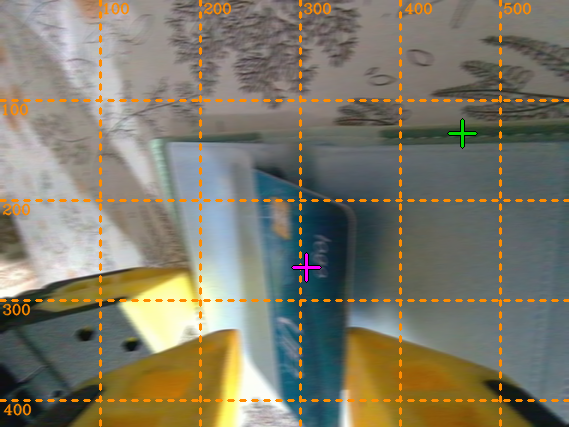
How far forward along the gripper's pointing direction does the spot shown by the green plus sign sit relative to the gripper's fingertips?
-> 8 millimetres
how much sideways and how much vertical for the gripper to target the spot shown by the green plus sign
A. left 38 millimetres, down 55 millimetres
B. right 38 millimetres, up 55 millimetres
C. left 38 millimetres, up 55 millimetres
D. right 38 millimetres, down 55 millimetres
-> B
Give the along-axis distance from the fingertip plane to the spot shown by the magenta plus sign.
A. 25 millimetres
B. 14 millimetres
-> B
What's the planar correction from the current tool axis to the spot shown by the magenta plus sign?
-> right 4 millimetres, up 15 millimetres
